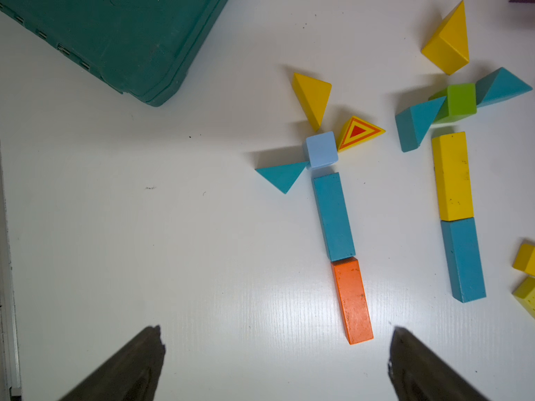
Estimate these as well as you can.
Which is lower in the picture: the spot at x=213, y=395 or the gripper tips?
the spot at x=213, y=395
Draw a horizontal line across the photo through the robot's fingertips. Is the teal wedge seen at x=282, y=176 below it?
no
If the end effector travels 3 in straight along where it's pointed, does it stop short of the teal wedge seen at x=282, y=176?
yes
